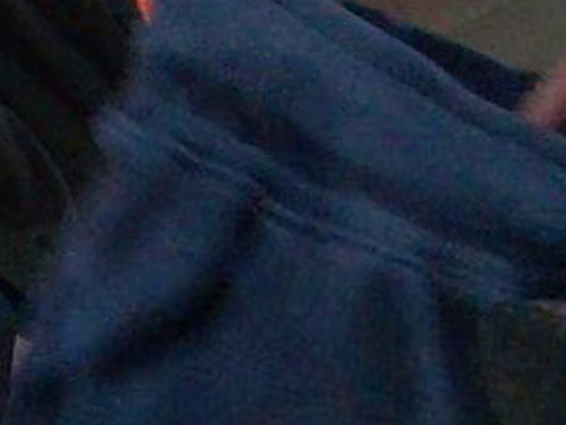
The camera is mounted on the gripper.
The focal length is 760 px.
### Which one's nearer, pixel <23, 36> or pixel <542, 185>?
Pixel <542, 185>

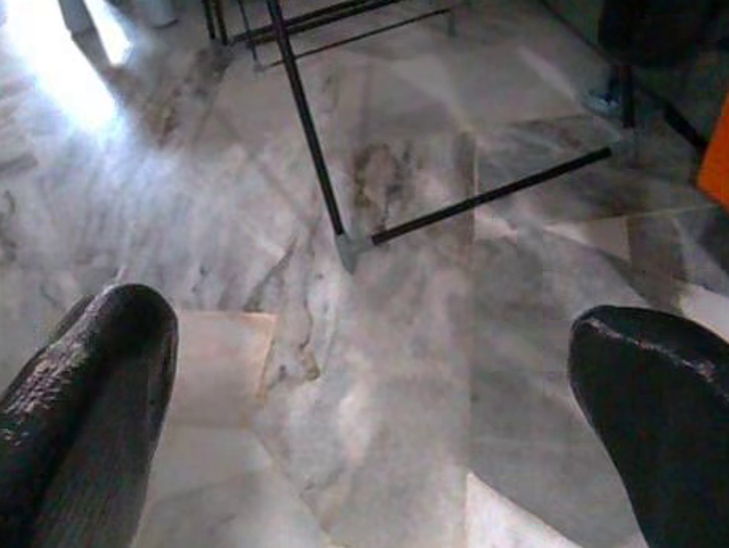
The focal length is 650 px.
### Which one's nearer, pixel <443, 497> or pixel <112, 110>?
Pixel <443, 497>

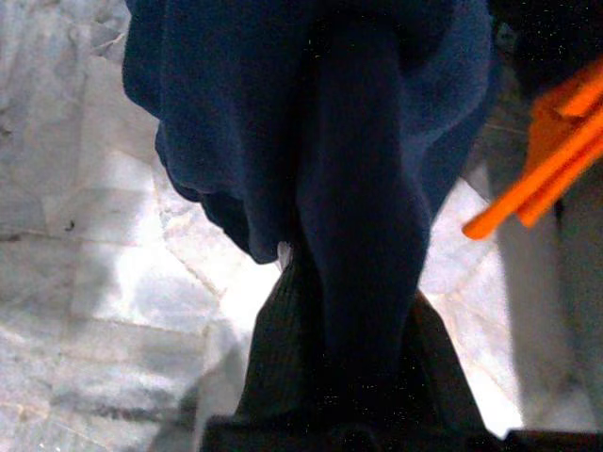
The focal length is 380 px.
### Which one's nearer, pixel <223, 56> or pixel <206, 281>?
Pixel <223, 56>

